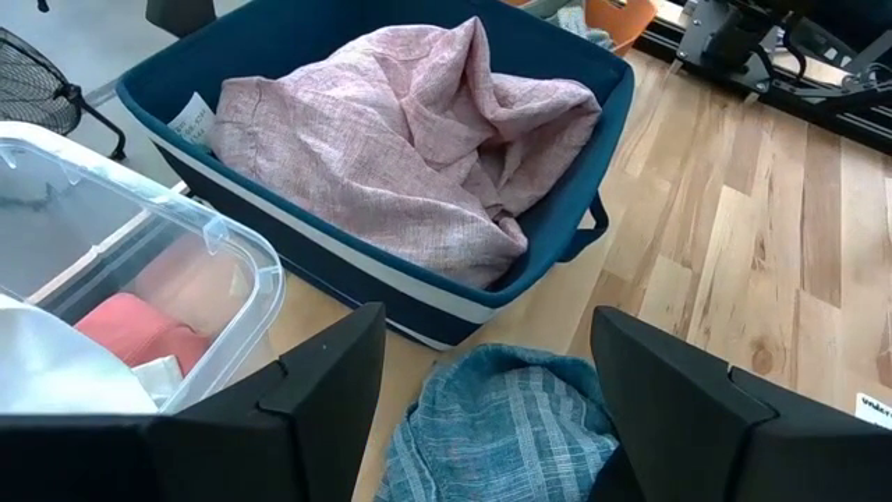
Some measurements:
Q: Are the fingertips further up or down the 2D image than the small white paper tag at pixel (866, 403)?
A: up
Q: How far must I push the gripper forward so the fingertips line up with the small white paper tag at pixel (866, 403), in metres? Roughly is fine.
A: 0.22
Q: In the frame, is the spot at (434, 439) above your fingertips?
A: no
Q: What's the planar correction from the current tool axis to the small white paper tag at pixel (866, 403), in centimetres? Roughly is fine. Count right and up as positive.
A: (34, -19)
